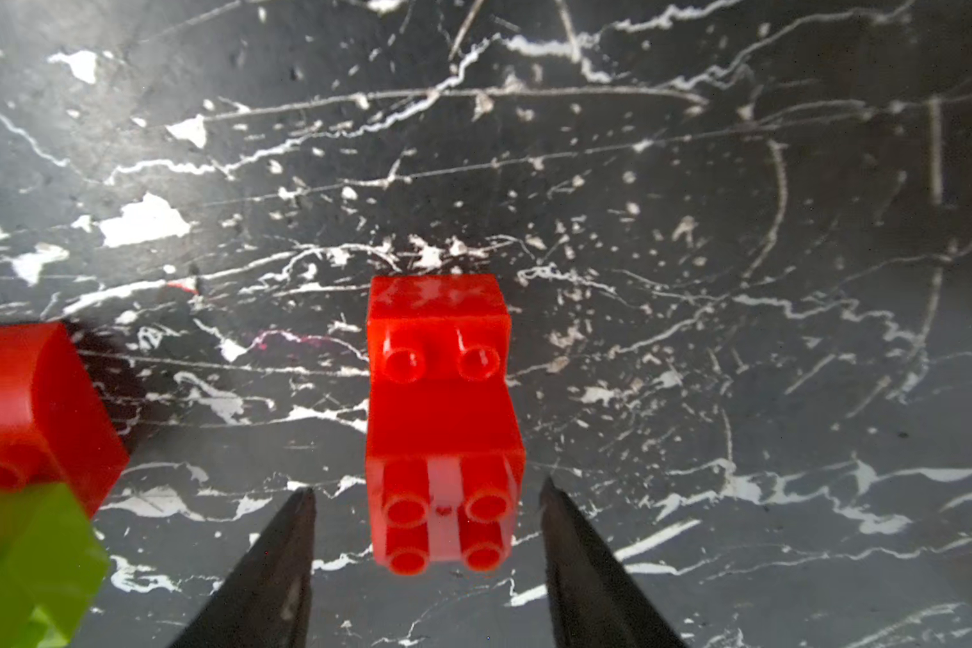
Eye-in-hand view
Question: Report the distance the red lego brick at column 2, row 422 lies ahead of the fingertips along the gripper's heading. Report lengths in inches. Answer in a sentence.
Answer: Counting only the direction the gripper points, the red lego brick at column 2, row 422 is ahead of the jaw tips by 0.4 in.

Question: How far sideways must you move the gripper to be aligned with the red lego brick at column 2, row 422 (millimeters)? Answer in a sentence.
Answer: The arm's lateral step to align the jaws with the red lego brick at column 2, row 422 is 99 mm to the left.

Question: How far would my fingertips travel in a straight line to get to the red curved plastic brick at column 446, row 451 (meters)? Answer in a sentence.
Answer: Measured from the fingertips, the red curved plastic brick at column 446, row 451 is 0.020 m away.

